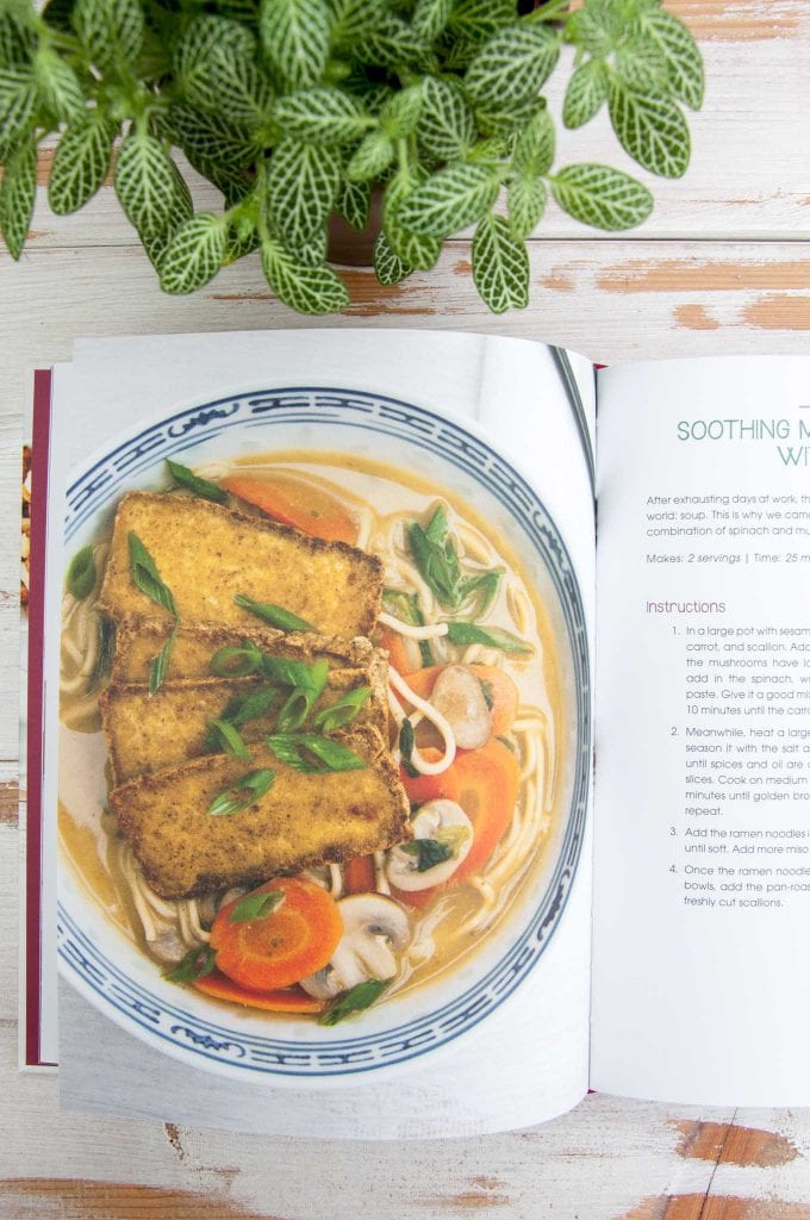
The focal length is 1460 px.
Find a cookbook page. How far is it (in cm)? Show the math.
Location: (561, 971)
Endpoints: (360, 337), (372, 1136)
Span in the image = sqrt((372 - 360)**2 + (1136 - 337)**2) = 799 px
True span ~ 25.0 cm
Depth = focal length * true span / span in the image = 1460 * 25.0 / 799 = 45.7 cm
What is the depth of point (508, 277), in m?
0.384
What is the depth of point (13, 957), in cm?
48.8
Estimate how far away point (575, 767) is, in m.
0.461
